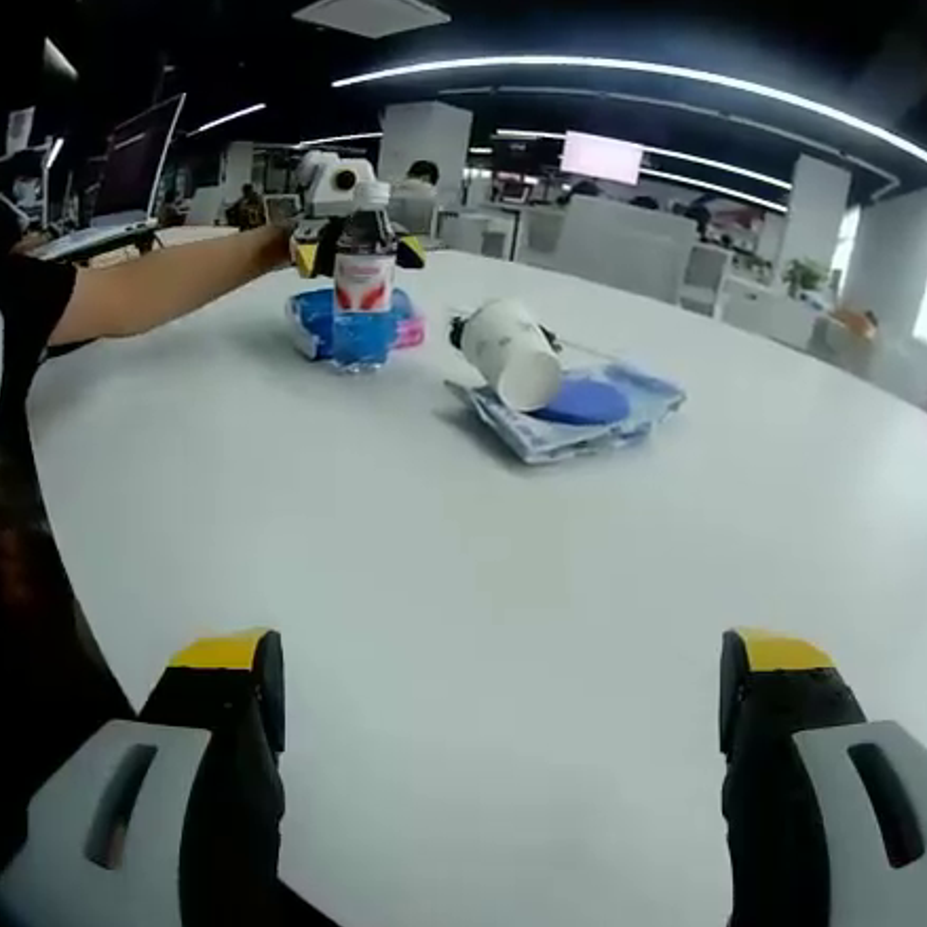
Poking the bottle @ (364, 252) so it drifts toward the white cup: left or right side, as the camera sees it?
Answer: left
If you cut the photo vertically between the bottle @ (364, 252) and the white cup, would the white cup be on the left-hand piece?
Answer: no
